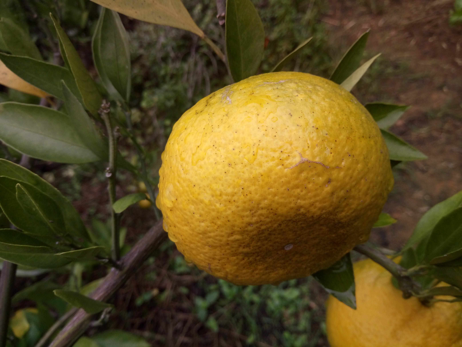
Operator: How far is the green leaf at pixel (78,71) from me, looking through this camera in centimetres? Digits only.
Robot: 13.7
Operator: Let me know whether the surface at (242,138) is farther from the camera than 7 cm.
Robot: Yes.
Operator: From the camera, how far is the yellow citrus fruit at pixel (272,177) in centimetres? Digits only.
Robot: 11.0
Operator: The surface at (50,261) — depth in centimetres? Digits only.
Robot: 14.0
